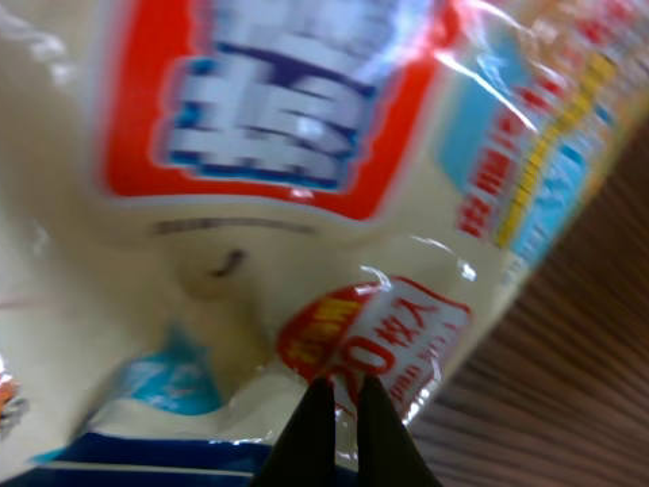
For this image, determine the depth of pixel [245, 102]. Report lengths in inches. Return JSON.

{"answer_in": 3.2}

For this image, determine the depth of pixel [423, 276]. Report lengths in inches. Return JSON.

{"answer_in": 4.3}

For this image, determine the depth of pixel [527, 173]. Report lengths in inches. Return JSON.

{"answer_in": 4.0}

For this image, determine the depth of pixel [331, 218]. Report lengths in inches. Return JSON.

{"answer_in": 3.8}

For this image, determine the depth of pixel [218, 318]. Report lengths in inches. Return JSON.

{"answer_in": 3.9}

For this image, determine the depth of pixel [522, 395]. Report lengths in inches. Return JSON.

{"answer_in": 5.9}

